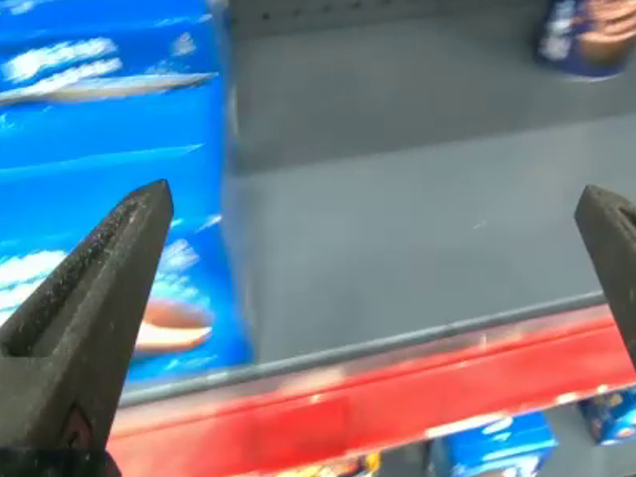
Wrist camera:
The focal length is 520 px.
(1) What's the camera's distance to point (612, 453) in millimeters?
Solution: 581
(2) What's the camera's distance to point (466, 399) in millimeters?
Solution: 205
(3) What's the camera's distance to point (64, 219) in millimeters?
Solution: 155
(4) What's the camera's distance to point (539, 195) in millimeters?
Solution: 271
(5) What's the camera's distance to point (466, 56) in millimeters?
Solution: 362
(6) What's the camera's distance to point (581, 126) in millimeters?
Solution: 309
